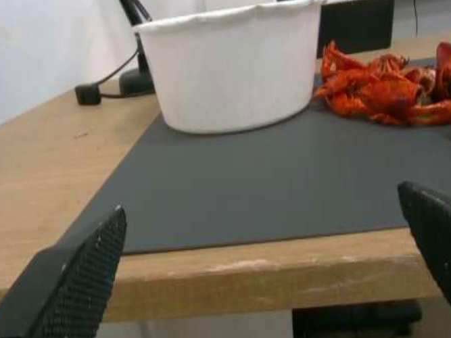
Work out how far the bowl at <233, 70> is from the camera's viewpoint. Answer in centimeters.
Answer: 31.8 centimeters
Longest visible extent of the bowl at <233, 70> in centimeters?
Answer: 17.8 centimeters
